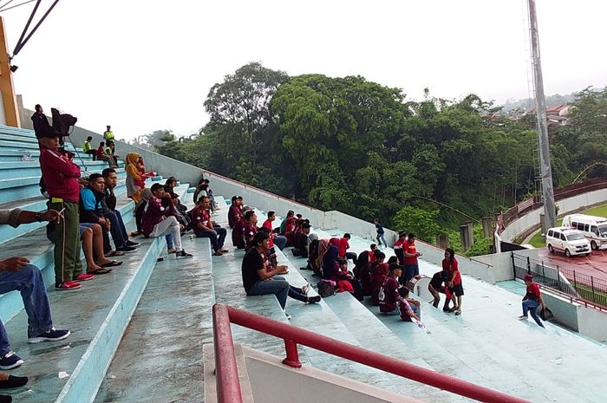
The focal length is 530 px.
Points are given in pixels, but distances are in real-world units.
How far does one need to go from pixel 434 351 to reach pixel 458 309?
382cm

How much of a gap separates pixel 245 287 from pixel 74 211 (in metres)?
2.25

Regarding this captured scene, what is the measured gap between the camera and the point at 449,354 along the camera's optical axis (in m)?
6.51

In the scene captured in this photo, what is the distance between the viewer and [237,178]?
29797 millimetres

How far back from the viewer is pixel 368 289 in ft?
29.4

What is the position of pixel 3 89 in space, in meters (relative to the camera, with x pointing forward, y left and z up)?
(16.09, 9.02, 3.37)

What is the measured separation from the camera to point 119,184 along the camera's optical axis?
11164 mm

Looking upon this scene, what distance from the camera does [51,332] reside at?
325cm

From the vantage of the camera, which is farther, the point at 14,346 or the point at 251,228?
the point at 251,228

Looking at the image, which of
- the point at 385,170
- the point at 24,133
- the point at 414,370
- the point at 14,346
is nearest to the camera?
the point at 414,370

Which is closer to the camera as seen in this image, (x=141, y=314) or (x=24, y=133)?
(x=141, y=314)

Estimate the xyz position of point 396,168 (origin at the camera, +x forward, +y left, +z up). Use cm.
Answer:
(2980, -519, 184)

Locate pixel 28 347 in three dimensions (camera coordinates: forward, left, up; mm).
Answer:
(3213, 1654, -875)

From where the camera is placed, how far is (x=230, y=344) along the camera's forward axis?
1.80 metres

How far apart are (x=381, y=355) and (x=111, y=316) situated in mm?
1945

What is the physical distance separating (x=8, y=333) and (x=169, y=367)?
1.08 m

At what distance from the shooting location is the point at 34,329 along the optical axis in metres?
3.24

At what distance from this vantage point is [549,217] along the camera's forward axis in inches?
967

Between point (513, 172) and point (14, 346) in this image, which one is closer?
point (14, 346)

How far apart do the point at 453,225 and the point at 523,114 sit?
23.0 metres

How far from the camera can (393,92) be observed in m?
31.9

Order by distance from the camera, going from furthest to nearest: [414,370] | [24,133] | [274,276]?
[24,133] → [274,276] → [414,370]

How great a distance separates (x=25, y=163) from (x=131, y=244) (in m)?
3.64
